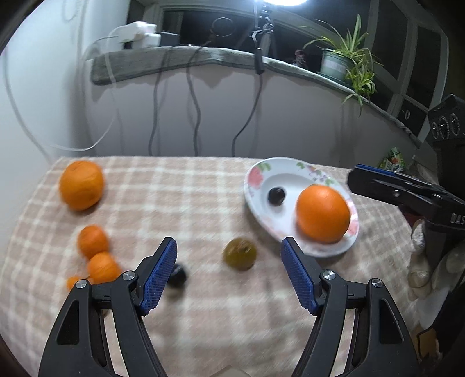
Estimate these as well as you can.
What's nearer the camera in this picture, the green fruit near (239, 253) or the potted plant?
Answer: The green fruit
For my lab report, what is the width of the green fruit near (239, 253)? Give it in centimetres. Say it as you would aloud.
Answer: Three centimetres
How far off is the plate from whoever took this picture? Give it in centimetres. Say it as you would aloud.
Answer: Twenty-six centimetres
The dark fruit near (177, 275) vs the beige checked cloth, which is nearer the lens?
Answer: The dark fruit
